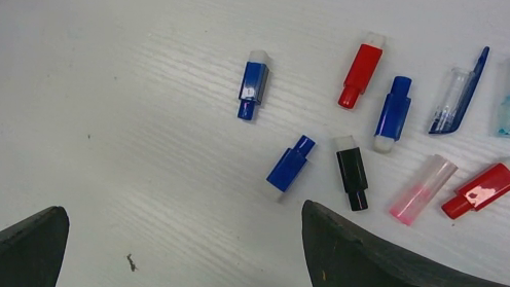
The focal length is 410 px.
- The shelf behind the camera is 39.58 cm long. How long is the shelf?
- The shelf is 39.58 cm long.
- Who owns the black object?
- The photo can't show who owns it.
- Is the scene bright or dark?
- Bright
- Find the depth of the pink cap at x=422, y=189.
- Around 206 mm
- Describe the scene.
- Several small, narrow objects in colours such as blue, red, black and pink are scattered on a pale surface. Most of them lie toward the right, while the left side is largely empty. Two dark gripper fingers reach in from the bottom edge.
